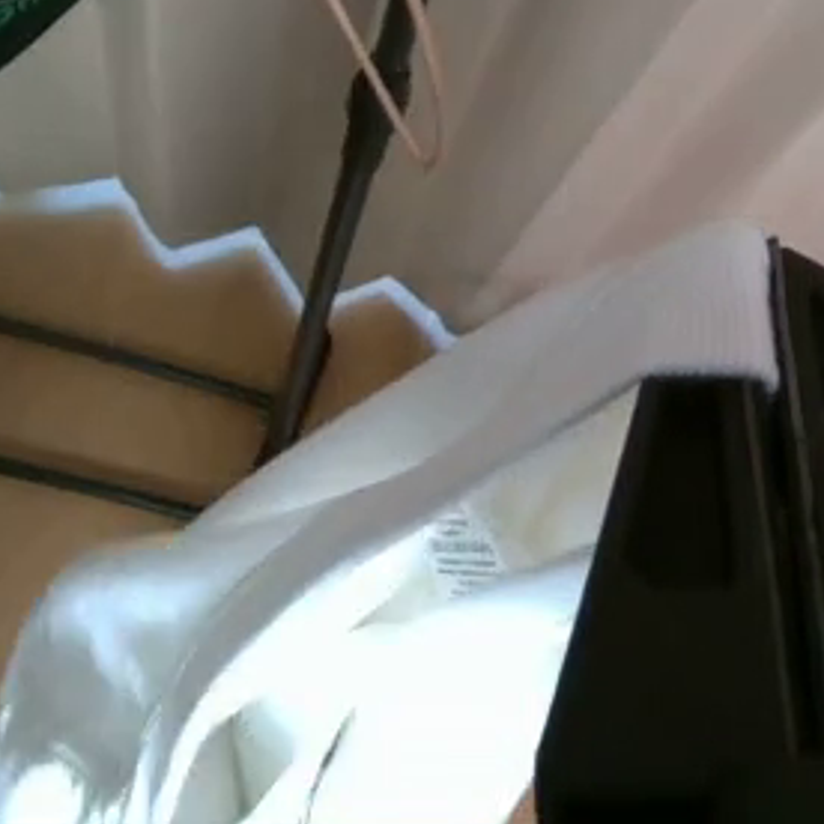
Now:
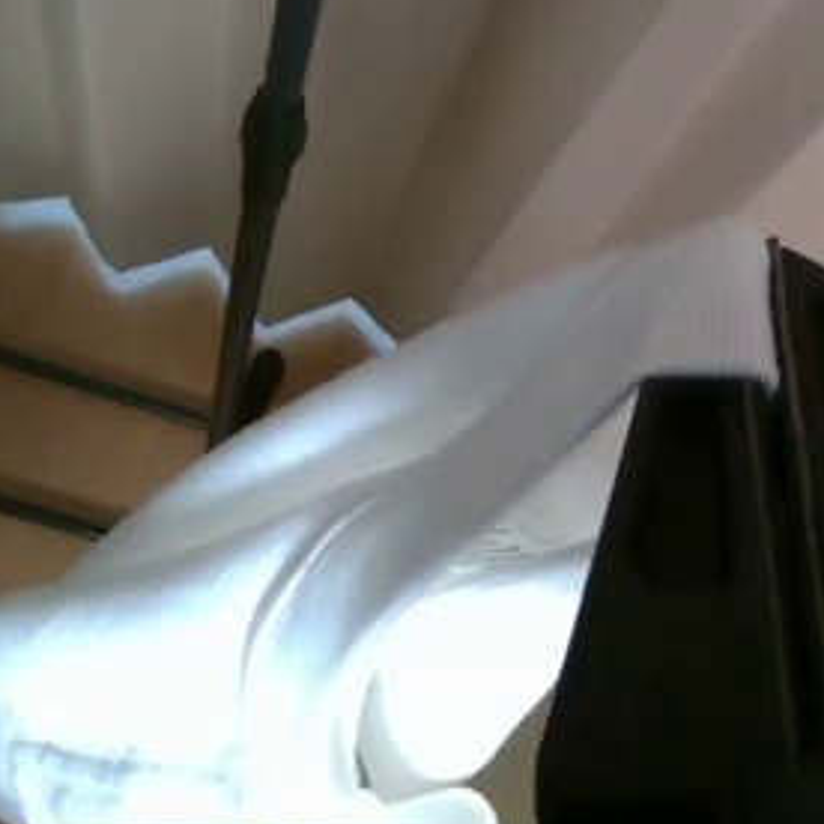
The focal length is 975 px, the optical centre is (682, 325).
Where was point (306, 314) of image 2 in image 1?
[347, 293]
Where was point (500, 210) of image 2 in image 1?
[544, 177]
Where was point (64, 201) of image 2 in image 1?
[115, 181]
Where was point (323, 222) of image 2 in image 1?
[372, 196]
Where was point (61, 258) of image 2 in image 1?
[114, 238]
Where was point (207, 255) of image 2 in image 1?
[255, 233]
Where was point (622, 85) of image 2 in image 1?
[668, 51]
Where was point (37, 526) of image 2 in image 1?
[109, 497]
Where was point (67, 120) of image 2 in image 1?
[124, 106]
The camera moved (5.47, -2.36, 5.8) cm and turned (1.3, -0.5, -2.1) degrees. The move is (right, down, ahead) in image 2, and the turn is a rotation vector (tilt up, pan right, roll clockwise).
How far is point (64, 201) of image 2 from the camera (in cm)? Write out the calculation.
Same point in image 1: (115, 181)
Lens distortion: too large to triangulate
Estimated depth ≈ 126.5 cm
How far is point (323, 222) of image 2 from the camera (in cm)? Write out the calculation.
Same point in image 1: (372, 196)
Lens distortion: small
Without the rotation = (372, 196) rotated by (-1.3, 0.5, 2.1) degrees = (387, 208)
Parallax in x = 387 - 323 = 64 px
Pixels from centre = 387 - 682 = -295 px
Depth = (focal length * move right - pixels from centre * move ahead) / parallax = (975 * 5.47 - (-295) * 5.8) / 64 = (5333.25 - (-1711)) / 64 = 7044.25 / 64 = 110.1 cm
